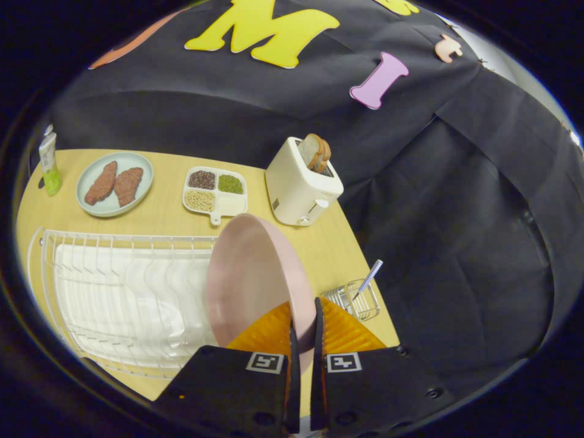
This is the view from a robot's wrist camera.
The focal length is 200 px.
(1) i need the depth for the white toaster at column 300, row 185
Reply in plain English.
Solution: I'd estimate 42.5 cm.
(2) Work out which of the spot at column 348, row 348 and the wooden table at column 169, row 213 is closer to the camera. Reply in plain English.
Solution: The spot at column 348, row 348 is closest.
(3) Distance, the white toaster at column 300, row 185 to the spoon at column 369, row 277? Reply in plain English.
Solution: Around 26.8 cm, point to point.
